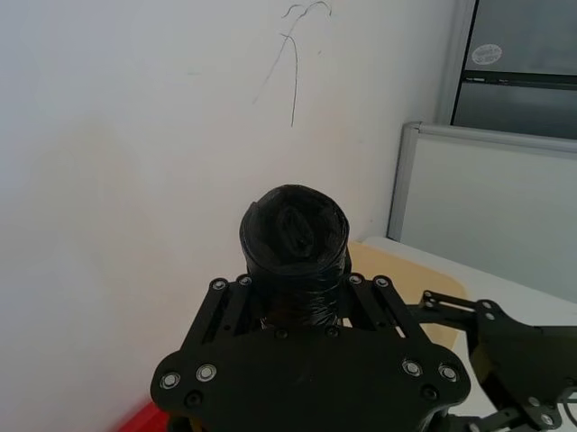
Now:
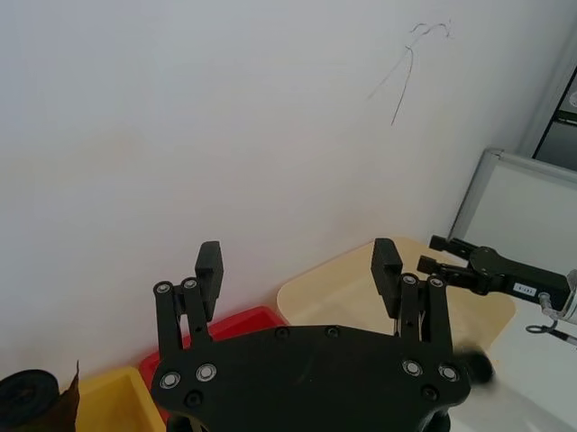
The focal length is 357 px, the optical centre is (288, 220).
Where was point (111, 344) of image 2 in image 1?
out of view
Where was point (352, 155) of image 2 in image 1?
[253, 172]
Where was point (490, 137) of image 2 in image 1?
[406, 111]
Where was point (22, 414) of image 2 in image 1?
out of view
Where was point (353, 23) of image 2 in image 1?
[204, 18]
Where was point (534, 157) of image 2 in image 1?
[452, 123]
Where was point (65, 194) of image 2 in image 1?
out of view
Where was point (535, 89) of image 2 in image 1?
[437, 54]
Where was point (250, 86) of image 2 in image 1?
[73, 127]
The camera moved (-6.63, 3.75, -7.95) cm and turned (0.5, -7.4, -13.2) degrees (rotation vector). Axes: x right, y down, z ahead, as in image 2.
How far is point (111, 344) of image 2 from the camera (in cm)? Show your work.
Match in image 1: out of view, so can't triangulate
Depth ≈ 38.8 cm
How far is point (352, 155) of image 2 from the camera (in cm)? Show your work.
Match in image 1: (253, 172)
Lens distortion: small
With the camera's turn undone = (253, 172) rotated by (-0.5, 7.4, 13.2) degrees = (310, 174)
Parallax in x = 310 - 352 = -42 px
Pixels from centre = 310 - 288 = 22 px
Depth = (focal length × move right - pixels from centre × move ahead) / parallax = (357 × (-6.63) - 22 × (-7.95)) / (-42) = (-2366.91 - (-174.9)) / (-42) = -2192.01 / (-42) = 52.2 cm
